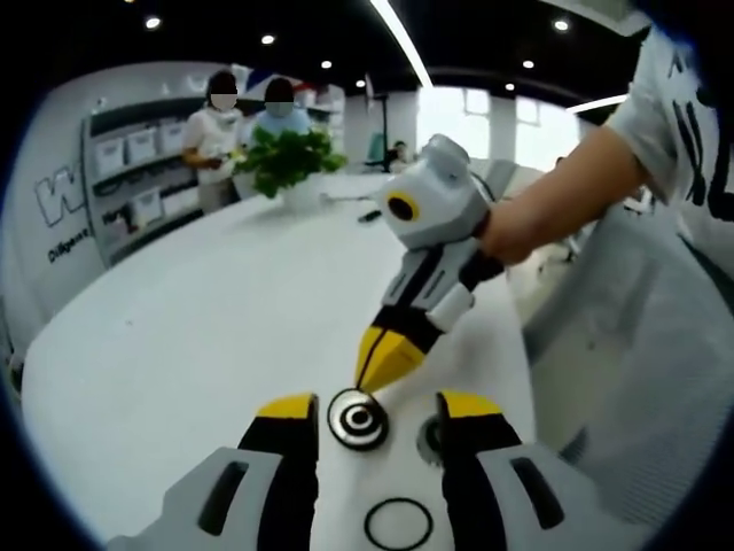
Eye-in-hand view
| nearer item, the point at <535, 303> vs the point at <502, 94> | the point at <535, 303> |
| the point at <513, 425> range from camera | 16cm |
| dist the point at <502, 94> to the point at <535, 303> | 451cm |
| closer: the point at <353, 447> or the point at <258, 168> | the point at <353, 447> |
